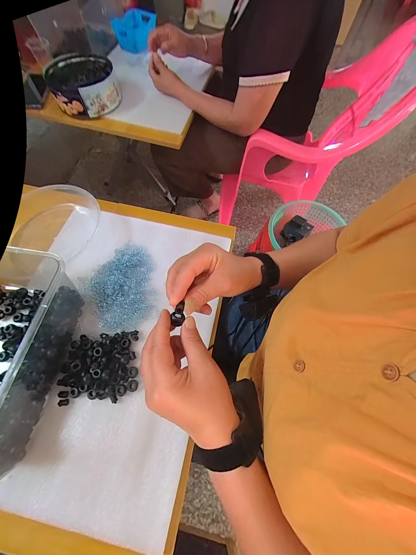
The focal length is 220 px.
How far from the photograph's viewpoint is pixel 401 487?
132mm

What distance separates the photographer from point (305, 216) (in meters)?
0.740

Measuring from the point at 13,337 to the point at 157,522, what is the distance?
0.357 metres

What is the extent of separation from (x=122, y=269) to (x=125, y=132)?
1.454 ft

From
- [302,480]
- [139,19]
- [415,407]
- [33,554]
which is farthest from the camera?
[139,19]

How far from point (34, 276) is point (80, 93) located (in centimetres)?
49.5

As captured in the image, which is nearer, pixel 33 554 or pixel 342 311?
pixel 342 311

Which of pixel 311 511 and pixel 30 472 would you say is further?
pixel 30 472

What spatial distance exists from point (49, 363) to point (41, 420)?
0.305 feet

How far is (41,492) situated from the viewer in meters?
0.315

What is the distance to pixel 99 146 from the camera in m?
1.153

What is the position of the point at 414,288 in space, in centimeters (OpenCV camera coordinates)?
(15.8, 0.8, 17.2)

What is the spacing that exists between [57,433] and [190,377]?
285 mm

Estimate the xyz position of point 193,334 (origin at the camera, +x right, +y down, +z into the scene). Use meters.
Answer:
(-0.017, 0.064, 0.252)

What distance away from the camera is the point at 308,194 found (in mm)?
878

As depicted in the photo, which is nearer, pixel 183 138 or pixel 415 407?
pixel 415 407

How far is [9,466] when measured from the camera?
298mm

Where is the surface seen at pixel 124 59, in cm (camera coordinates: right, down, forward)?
(-28.0, -72.8, 75.0)

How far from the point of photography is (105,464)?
333 mm

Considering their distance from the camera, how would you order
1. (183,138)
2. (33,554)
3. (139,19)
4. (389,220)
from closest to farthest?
1. (389,220)
2. (33,554)
3. (183,138)
4. (139,19)

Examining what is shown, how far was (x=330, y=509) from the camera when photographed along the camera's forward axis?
15.4 centimetres

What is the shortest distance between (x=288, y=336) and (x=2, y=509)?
0.449m

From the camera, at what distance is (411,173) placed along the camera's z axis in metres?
1.252
